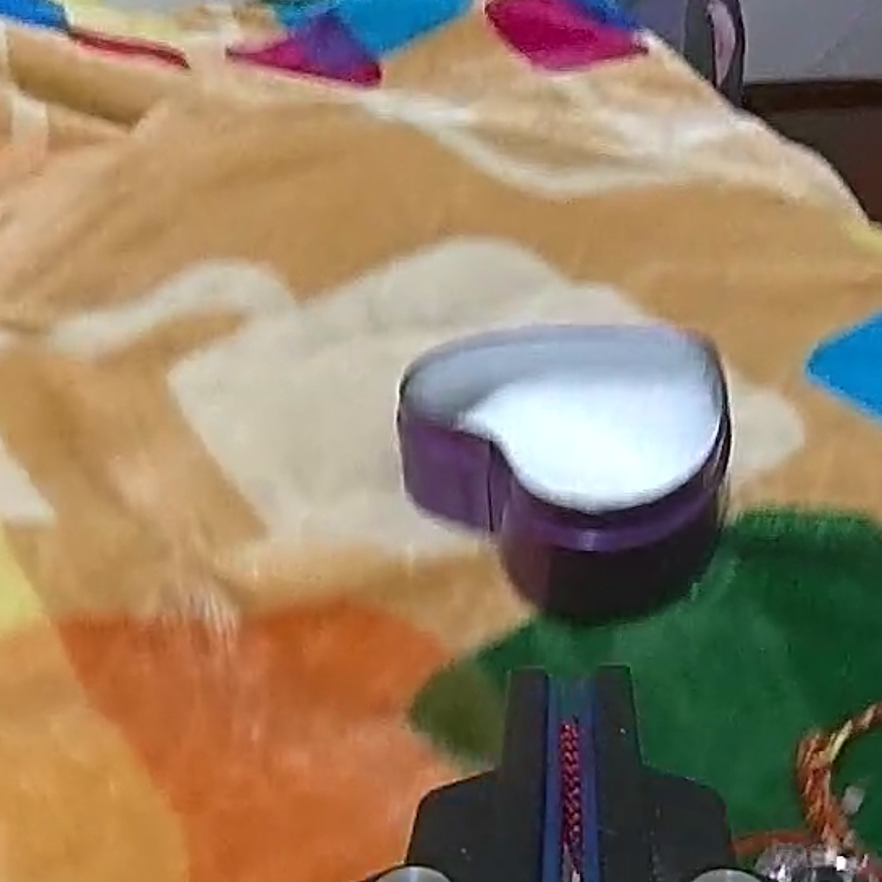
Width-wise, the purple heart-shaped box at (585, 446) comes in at 0.093m.
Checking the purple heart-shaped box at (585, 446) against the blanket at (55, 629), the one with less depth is the blanket.
